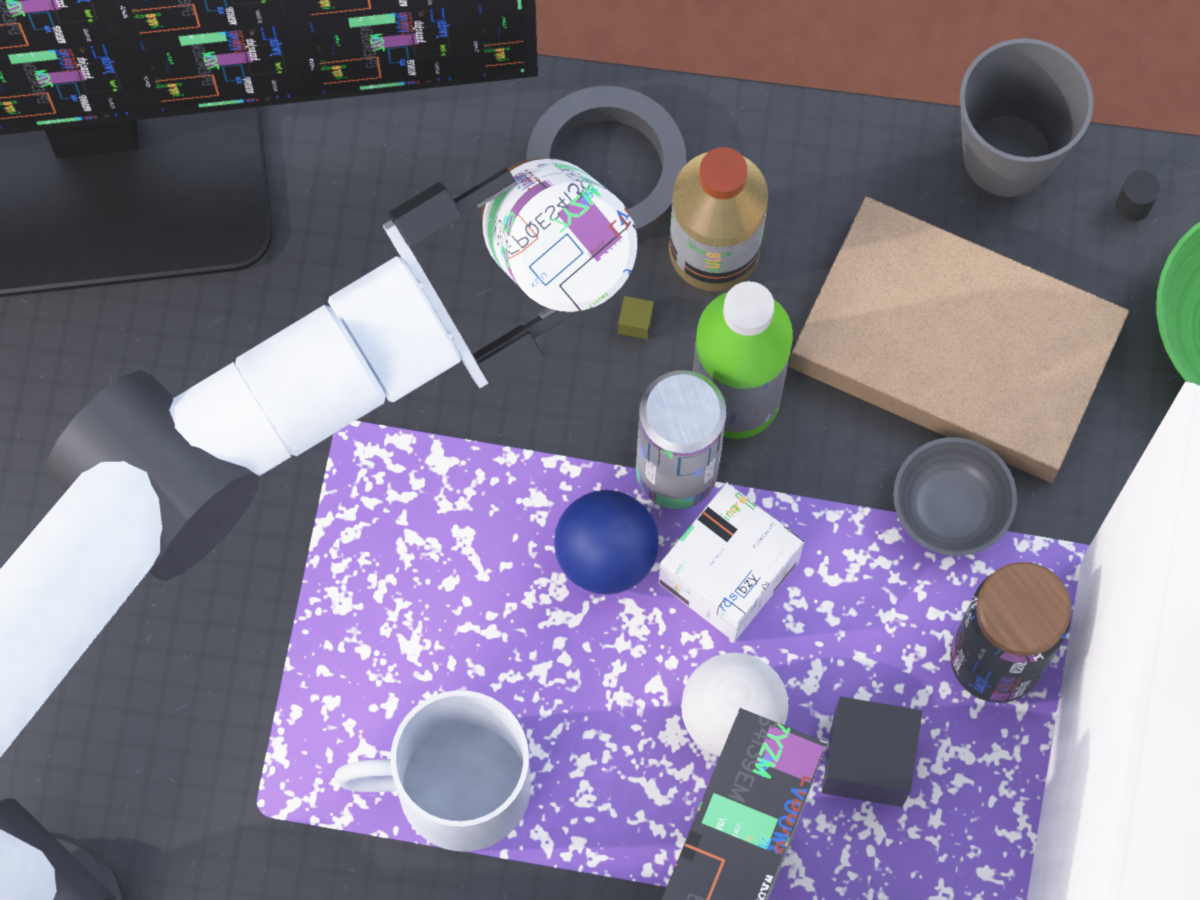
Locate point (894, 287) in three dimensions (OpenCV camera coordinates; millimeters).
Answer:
(192, -106, 2063)

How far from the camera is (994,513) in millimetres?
2041

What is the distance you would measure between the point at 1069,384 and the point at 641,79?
35.8 centimetres

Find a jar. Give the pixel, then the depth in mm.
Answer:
[1010,632], 1885 mm

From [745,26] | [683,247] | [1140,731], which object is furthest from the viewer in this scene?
[745,26]

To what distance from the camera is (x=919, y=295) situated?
2.062 m

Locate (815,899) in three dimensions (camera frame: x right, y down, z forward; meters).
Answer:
(0.135, 0.281, 1.976)

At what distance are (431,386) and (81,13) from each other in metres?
0.352

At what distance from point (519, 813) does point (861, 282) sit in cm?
41.4

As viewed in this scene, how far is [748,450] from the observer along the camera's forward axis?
206.3 centimetres

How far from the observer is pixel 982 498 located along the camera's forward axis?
80.66 inches

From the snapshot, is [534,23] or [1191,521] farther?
[534,23]

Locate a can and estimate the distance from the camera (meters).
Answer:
(680, 439), 1.923 meters

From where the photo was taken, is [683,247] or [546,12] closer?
[683,247]

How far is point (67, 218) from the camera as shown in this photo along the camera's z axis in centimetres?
209.7

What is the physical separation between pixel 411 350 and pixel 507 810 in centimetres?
32.3

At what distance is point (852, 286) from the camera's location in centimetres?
206.3

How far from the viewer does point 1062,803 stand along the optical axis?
188.4cm

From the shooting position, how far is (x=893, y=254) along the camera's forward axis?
6.791ft
